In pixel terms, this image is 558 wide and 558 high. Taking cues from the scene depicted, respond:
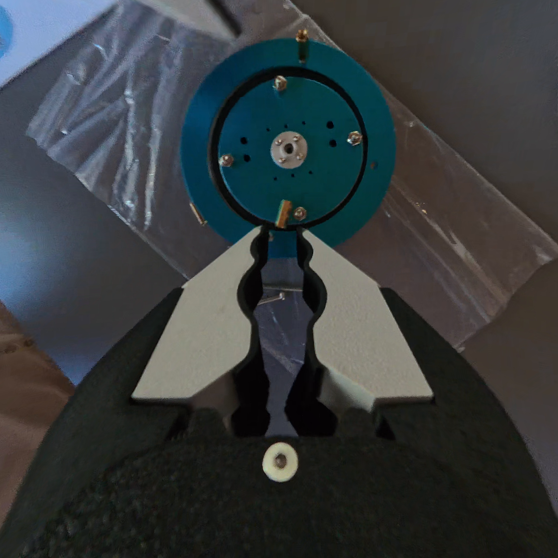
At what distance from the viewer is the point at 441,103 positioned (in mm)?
171

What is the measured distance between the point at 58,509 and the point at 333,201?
0.495 feet

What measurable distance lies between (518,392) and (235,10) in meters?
0.302

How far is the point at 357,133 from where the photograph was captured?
0.150m

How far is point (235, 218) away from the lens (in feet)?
0.541

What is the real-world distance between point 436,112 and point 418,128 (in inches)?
0.58

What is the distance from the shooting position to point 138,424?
0.202 feet

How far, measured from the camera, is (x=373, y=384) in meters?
0.067

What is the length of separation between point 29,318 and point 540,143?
1.159 feet

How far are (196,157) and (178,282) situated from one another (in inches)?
3.22

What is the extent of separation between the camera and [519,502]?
50 millimetres

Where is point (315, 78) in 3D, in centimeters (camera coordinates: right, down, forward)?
(2.0, -11.2, 15.3)

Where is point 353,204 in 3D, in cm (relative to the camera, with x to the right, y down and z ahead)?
(4.1, -4.3, 15.9)

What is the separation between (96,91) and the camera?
18.7cm

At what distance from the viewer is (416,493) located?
4.8 cm

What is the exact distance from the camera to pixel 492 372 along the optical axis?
18.7 centimetres

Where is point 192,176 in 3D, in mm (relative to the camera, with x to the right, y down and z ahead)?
(-50, -60, 164)
